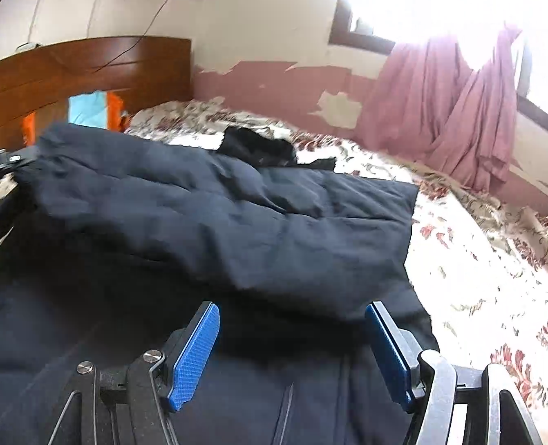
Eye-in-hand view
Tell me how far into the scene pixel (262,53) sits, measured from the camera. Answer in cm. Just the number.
114
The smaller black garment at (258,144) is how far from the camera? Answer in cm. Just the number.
48
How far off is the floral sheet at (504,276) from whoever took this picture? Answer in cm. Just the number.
43
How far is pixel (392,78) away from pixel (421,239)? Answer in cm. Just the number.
82
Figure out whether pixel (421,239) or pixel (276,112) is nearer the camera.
pixel (421,239)
